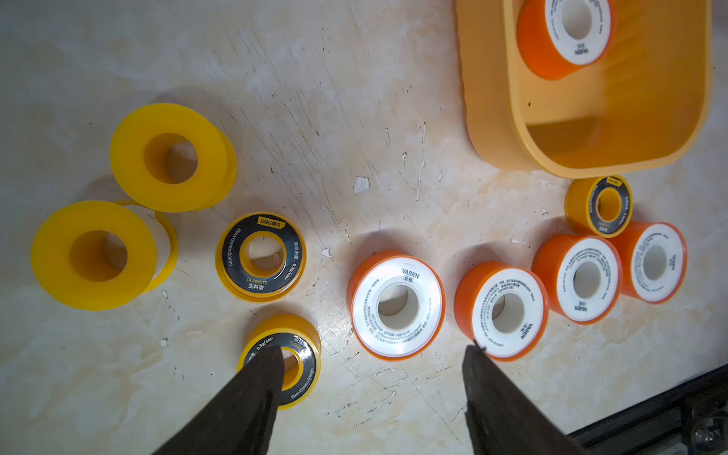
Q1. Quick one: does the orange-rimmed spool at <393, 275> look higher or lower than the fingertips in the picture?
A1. higher

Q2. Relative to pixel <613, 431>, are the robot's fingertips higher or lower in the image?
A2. higher

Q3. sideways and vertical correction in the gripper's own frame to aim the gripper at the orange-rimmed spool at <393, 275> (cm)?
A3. right by 1.9, down by 2.5

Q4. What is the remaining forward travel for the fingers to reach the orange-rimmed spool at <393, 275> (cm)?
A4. 7.9

